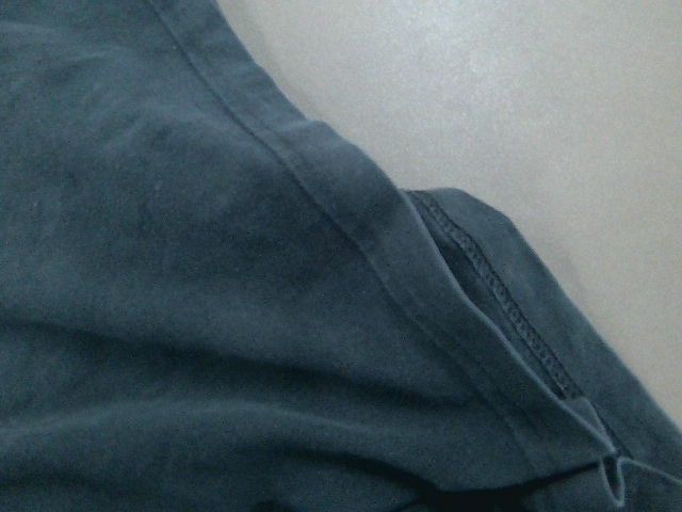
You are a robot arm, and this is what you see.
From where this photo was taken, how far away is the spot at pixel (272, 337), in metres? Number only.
0.162
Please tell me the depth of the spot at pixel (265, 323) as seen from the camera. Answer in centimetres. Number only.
16.3
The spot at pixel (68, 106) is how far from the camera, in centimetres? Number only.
19.1
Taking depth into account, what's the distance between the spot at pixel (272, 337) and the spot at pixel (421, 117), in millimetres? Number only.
101
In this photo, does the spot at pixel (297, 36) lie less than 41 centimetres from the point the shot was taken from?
Yes
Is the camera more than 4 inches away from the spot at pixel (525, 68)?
Yes
